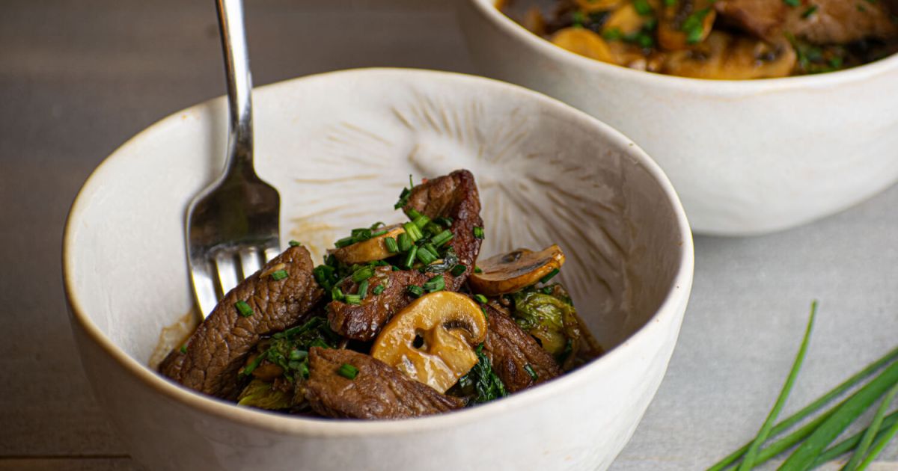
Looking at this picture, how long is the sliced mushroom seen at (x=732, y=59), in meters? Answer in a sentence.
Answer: I make the sliced mushroom seen at (x=732, y=59) about 0.045 meters.
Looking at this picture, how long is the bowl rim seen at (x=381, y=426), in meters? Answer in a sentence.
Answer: I make the bowl rim seen at (x=381, y=426) about 0.141 meters.
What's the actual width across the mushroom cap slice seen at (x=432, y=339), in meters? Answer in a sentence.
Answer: I'd put it at 0.029 meters.
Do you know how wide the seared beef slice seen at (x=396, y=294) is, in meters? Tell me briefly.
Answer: Somewhere near 0.027 meters.
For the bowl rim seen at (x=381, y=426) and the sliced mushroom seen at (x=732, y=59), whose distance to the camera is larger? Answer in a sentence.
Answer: The sliced mushroom is deeper.
